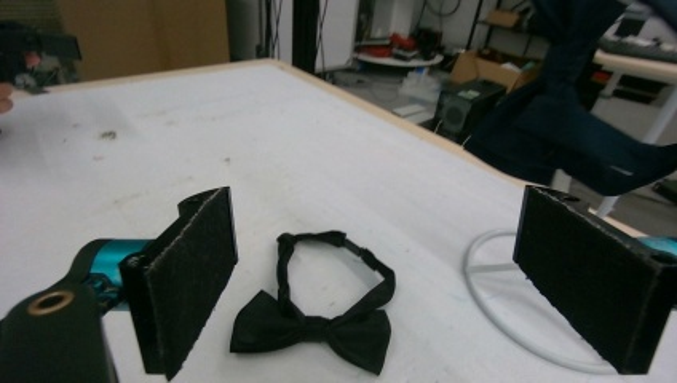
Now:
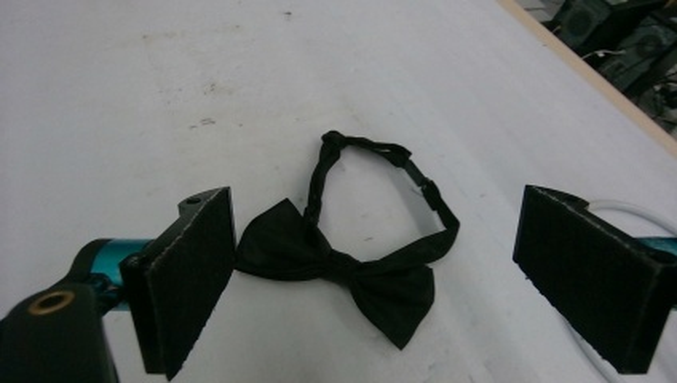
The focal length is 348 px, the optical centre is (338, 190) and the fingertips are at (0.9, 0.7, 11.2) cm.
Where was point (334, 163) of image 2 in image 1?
[291, 256]
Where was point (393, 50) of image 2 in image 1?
[313, 167]
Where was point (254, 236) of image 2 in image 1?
[243, 325]
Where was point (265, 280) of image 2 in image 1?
[260, 353]
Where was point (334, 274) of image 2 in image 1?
[312, 335]
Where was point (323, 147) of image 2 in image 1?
[279, 246]
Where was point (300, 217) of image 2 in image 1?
[276, 301]
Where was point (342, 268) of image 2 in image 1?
[317, 326]
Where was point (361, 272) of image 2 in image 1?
[332, 324]
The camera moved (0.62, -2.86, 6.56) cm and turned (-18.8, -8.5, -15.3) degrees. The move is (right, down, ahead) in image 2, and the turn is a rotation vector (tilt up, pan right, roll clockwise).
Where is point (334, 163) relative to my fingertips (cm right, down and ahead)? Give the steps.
Same point in image 1: (291, 256)
Lens distortion: small
Without the rotation = (291, 256) rotated by (18.8, 8.5, 15.3) degrees = (343, 134)
Parallax in y = 134 − 163 = -29 px
Pixels from centre = 134 − 190 = -56 px
Depth = (focal length × move down − pixels from centre × move ahead) ÷ parallax = (348 × (-2.86) − (-56) × 6.56) ÷ (-29) = (-995.28 − (-367.36)) ÷ (-29) = -627.92 ÷ (-29) = 21.7 cm
Right of the camera = (x − centre x) × depth ÷ focal length = (334 − 338) × 21.7 ÷ 348 = -0.2 cm
Down from the camera = (y − centre y) × depth ÷ focal length = (163 − 190) × 21.7 ÷ 348 = -1.7 cm
From the fingertips = (right, down, depth) − fingertips = (-0.2, -1.7, 21.7) − (0.9, 0.7, 11.2) = (-1.1, -2.4, 10.5) cm
Between the fingers? no
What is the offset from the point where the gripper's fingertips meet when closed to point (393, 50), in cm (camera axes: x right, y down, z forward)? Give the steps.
Same point in image 1: (313, 167)
Lens distortion: small
Without the rotation = (313, 167) rotated by (18.8, 8.5, 15.3) degrees = (388, 47)
Parallax in x = 388 − 393 = -5 px, too small to triangulate
Depth by eye ≈ 30.4 cm
Right of the camera = (x − centre x) × depth ÷ focal length = (393 − 338) × 30.4 ÷ 348 = 4.8 cm
Down from the camera = (y − centre y) × depth ÷ focal length = (50 − 190) × 30.4 ÷ 348 = -12.2 cm
From the fingertips = (right, down, depth) − fingertips = (4.8, -12.2, 30.4) − (0.9, 0.7, 11.2) = (3.9, -12.9, 19.2) cm
Between the fingers? no
